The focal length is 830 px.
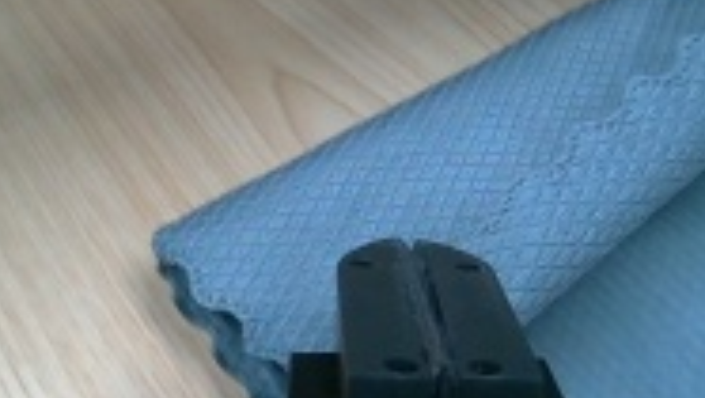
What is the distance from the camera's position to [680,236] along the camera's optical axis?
0.155m

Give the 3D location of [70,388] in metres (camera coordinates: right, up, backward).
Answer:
(-0.049, -0.033, -0.138)

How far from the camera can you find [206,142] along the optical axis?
180 millimetres

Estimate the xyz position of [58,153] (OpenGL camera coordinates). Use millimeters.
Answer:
(-63, 10, -178)

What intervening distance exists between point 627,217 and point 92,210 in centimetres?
10.2

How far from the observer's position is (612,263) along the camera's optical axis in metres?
0.147

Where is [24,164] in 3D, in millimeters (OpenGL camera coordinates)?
(-70, 7, -175)

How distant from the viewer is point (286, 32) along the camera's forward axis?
207 millimetres

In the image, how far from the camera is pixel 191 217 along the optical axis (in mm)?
146

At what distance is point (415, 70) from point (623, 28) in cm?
4.7

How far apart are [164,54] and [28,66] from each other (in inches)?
1.27

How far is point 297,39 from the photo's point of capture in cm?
20.4

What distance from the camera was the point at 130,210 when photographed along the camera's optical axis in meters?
0.166

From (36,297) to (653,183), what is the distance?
0.114 metres

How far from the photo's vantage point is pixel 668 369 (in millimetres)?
127

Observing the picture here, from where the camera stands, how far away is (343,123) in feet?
0.603
